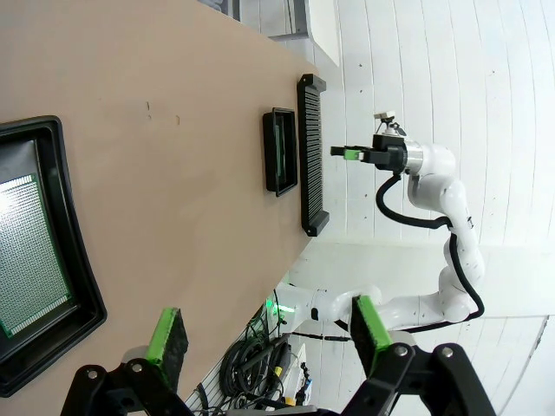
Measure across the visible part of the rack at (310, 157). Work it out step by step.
Physical size ≈ 47.5 cm
Edge pixels: (310, 73), (315, 235)
Size in the image = √((315 − 310)² + (235 − 73)²) = 162 px
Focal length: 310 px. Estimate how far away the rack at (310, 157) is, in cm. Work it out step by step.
Depth = focal length × physical size ÷ size in the image = 310 × 47.5 ÷ 162 = 90.9 cm
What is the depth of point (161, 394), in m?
0.08
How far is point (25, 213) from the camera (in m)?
0.20
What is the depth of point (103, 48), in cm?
25.4
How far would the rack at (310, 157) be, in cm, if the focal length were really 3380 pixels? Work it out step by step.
Depth = focal length × physical size ÷ size in the image = 3380 × 47.5 ÷ 162 = 991.0 cm
